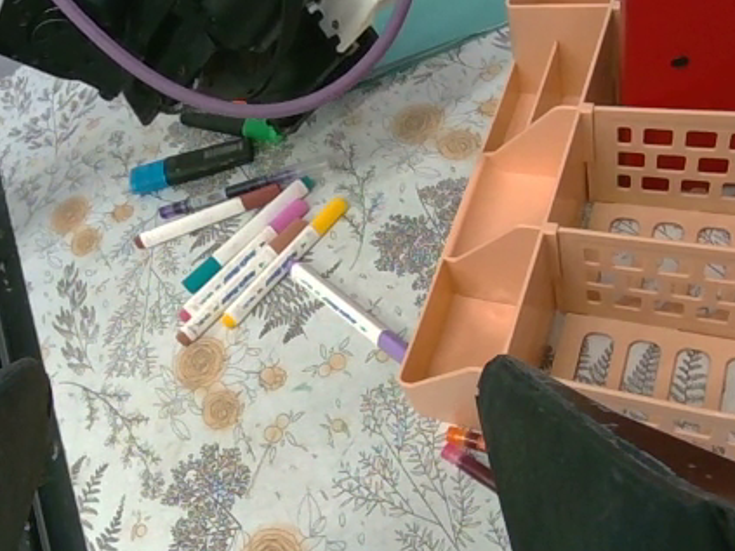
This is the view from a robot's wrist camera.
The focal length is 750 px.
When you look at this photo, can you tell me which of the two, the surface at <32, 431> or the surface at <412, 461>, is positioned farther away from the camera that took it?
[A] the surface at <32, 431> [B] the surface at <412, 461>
B
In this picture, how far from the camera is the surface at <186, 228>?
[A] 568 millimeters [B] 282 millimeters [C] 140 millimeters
A
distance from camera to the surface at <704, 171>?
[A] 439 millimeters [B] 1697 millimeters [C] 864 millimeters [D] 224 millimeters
A
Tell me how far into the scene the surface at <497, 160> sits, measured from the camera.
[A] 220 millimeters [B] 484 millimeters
B
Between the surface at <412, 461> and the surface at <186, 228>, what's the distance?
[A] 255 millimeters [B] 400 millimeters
A
